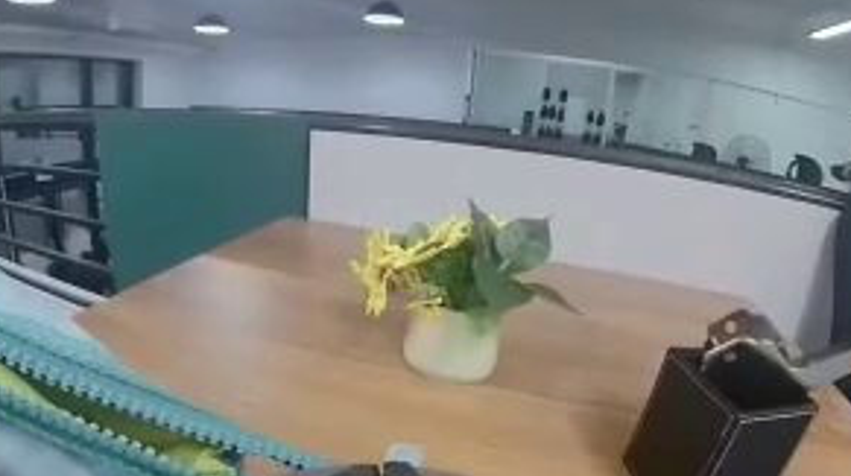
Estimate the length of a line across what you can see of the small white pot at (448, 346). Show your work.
True size: about 9.3 cm
Edge pixels: (404, 340), (494, 351)
Size in pixels = sqrt((494 - 404)^2 + (351 - 340)^2) = 91 px
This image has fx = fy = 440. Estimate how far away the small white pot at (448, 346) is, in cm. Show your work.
Depth = focal length * true size / size in pixels = 440 * 9.3 / 91 = 45.0 cm
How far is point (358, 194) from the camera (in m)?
0.932
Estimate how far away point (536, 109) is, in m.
5.622
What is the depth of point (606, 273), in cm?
80.2
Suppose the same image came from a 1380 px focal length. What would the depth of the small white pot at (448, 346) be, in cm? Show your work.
Depth = focal length * true size / size in pixels = 1380 * 9.3 / 91 = 141.0 cm
